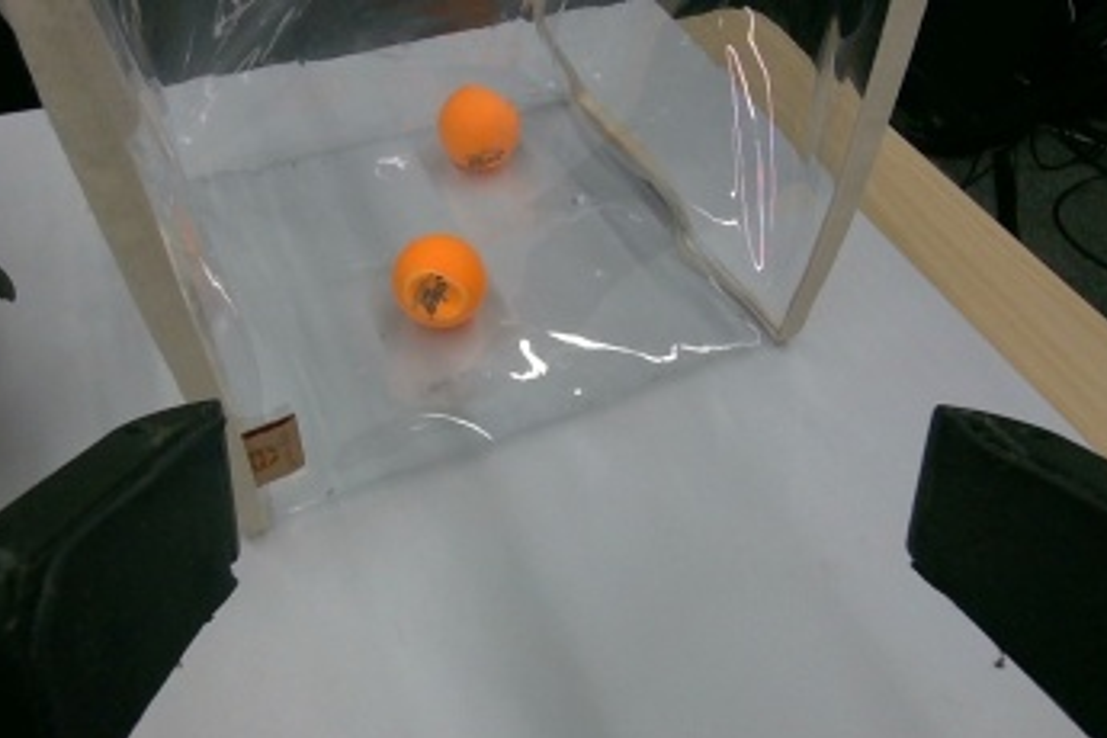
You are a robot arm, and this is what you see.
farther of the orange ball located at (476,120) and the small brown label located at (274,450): The orange ball.
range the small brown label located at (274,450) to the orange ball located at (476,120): 206 mm.
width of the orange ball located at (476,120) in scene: 42 mm.
